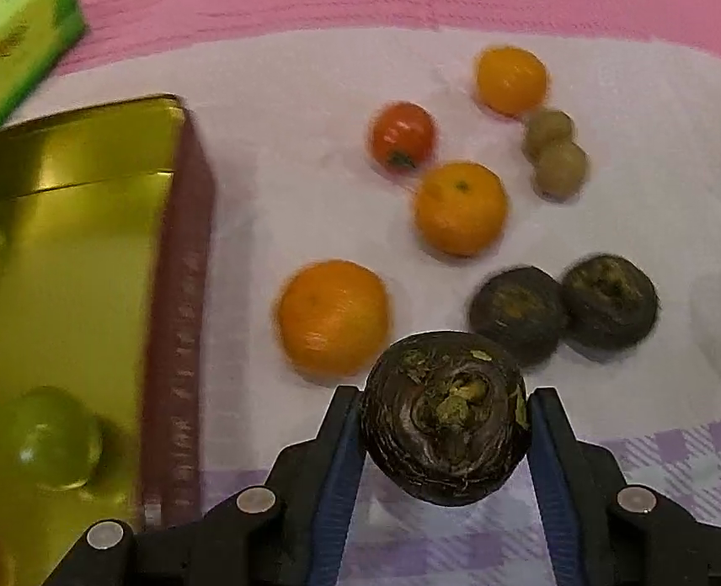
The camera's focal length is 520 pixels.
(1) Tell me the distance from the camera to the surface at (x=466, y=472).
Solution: Its depth is about 103mm.
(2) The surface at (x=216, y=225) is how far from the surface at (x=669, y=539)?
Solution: ~205mm
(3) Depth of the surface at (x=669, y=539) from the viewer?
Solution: 61mm or so.
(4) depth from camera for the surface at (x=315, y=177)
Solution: 231mm from the camera.
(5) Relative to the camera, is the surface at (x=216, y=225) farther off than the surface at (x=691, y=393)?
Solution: Yes
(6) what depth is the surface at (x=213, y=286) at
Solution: It's 207mm away.
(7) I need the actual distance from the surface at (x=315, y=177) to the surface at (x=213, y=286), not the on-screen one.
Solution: It's about 68mm.
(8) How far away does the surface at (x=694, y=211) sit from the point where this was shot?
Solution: It's 211mm away.
